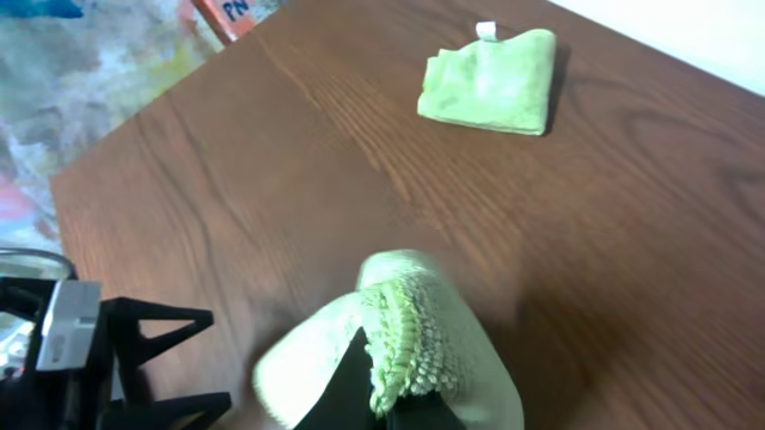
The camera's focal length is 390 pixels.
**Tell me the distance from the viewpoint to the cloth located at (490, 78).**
Looks like 467 mm.

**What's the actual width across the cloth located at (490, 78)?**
About 150 mm across.

